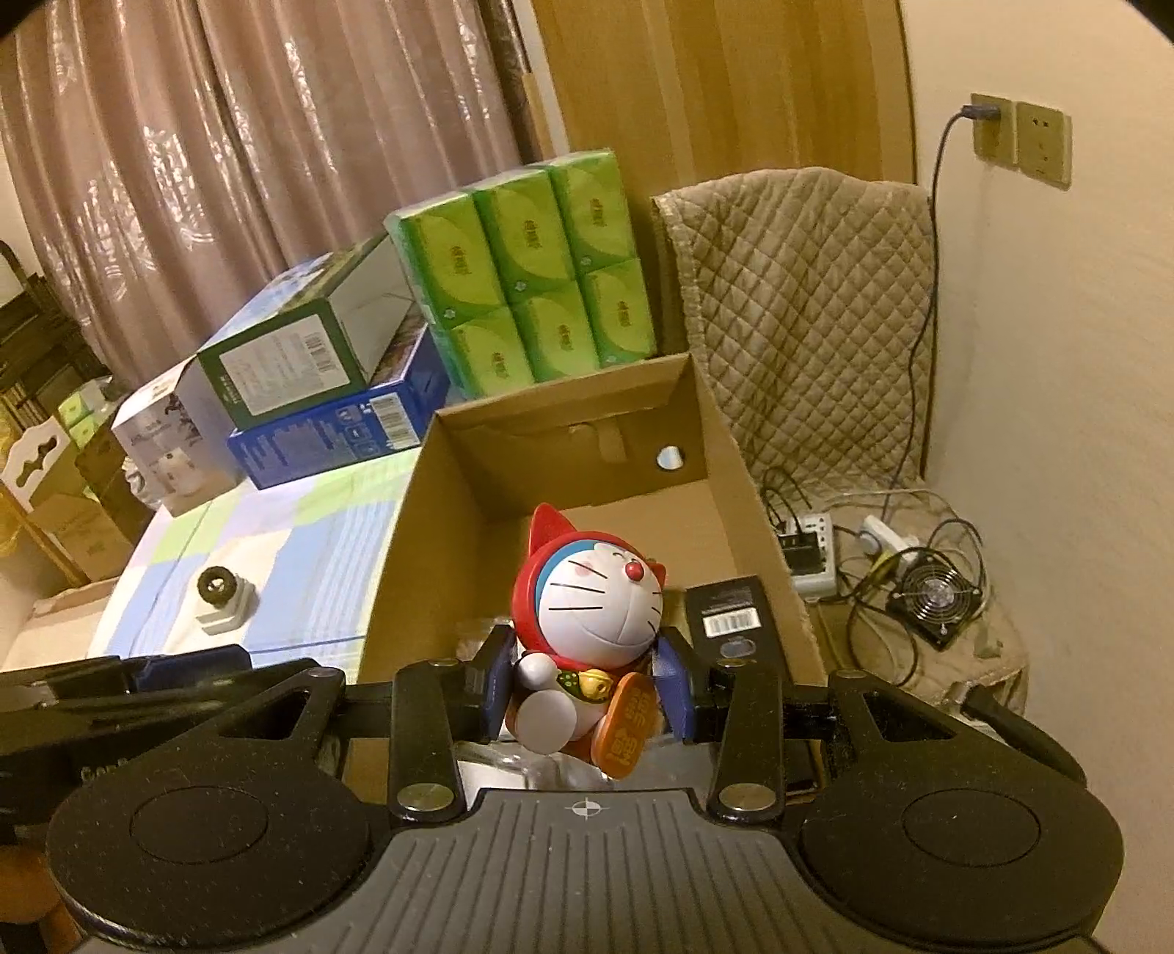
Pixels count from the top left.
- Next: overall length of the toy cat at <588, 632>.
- Roughly 5.8cm
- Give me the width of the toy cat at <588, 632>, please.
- Roughly 3.3cm
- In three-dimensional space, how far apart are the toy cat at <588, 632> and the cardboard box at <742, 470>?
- Roughly 19.7cm
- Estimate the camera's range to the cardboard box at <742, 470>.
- Roughly 29.8cm
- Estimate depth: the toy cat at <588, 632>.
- Roughly 12.8cm
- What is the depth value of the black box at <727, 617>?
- Roughly 28.2cm
